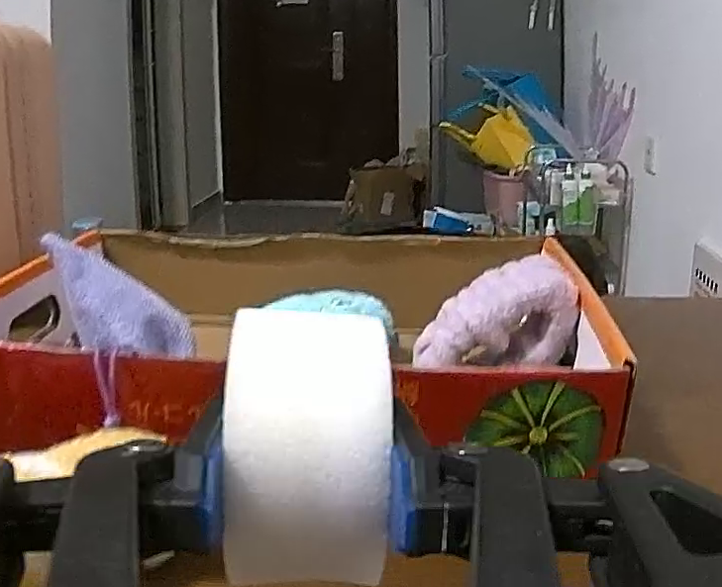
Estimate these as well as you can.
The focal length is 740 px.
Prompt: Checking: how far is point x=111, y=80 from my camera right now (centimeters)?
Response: Point x=111, y=80 sits about 316.2 cm away.

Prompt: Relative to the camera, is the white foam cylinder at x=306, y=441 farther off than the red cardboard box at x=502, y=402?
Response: No

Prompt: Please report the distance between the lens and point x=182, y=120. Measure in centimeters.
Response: Estimated at 402.7 cm.

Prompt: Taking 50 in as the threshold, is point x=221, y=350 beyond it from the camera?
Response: No

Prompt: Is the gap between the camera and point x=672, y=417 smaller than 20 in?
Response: Yes

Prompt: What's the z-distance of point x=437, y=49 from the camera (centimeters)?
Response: 290.2 cm from the camera.

